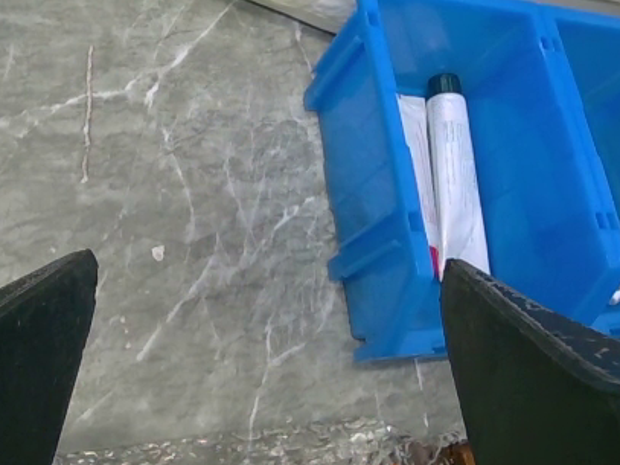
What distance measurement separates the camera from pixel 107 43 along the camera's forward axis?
1.375 ft

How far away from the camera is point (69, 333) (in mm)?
132

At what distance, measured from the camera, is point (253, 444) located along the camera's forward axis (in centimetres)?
37.2

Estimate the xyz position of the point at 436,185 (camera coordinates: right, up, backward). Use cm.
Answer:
(9.9, 3.7, -47.0)

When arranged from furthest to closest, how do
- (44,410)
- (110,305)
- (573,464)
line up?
(110,305)
(44,410)
(573,464)

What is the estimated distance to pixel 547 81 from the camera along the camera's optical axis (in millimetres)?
419

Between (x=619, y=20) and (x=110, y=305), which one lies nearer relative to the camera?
(x=110, y=305)

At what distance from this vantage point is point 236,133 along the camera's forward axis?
436 mm

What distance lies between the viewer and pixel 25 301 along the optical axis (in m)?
0.11

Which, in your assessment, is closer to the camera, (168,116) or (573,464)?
(573,464)

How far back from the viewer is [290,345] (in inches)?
15.81

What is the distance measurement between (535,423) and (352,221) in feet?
1.05

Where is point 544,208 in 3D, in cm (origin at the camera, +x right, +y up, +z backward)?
(16.6, 1.8, -42.6)

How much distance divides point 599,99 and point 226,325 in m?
0.40

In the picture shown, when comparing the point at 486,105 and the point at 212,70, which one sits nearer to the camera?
the point at 212,70

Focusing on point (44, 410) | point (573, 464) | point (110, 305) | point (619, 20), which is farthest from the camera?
point (619, 20)

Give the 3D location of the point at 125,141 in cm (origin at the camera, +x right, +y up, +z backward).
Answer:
(-12.6, 6.3, -40.1)

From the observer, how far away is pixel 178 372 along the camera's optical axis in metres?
0.37

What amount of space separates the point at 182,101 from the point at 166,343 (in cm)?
17.4

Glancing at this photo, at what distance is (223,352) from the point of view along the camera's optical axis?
0.38 metres

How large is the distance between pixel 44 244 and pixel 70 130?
81 mm

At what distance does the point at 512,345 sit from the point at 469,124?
42.3 cm

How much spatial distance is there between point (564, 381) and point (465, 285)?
4.6cm
